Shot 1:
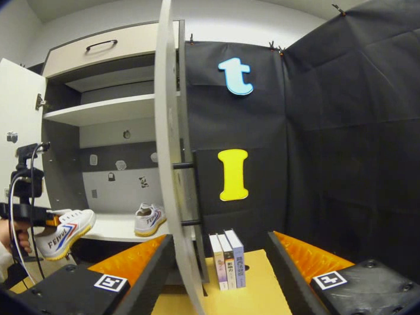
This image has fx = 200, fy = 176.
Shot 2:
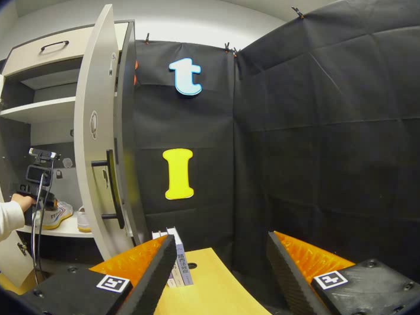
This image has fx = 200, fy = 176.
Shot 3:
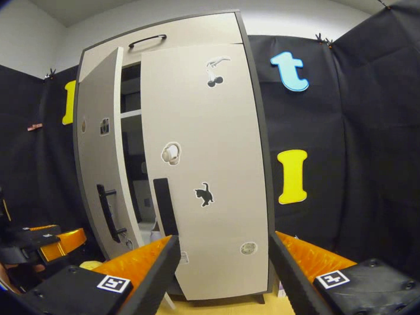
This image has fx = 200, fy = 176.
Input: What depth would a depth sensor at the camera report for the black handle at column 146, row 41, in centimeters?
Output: 42.5
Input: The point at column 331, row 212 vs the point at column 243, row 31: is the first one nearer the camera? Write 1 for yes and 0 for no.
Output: 0
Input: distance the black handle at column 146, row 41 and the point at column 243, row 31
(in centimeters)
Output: 27.4
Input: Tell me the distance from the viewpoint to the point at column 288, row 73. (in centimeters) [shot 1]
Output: 107.9
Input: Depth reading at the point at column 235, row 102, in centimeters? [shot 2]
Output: 122.8
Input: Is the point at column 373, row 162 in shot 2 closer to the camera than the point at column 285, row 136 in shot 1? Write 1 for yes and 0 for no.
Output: 1
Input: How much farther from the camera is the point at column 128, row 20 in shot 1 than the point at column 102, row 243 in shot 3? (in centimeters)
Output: 53.5
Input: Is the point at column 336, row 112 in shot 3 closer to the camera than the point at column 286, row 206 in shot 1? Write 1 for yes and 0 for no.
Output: 1
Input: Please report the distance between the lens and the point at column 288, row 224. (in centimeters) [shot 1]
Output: 113.9
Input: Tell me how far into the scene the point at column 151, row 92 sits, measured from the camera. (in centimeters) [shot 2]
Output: 101.1
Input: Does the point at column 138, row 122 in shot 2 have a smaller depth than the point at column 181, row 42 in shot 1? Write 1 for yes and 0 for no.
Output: 0
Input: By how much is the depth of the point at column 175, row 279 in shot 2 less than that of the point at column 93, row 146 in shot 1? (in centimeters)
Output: 14.4
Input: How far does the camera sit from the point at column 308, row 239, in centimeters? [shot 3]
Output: 98.5
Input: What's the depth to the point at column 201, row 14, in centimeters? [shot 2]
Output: 119.6
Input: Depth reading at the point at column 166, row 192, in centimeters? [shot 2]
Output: 107.3
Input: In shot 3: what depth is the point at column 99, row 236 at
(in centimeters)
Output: 46.5
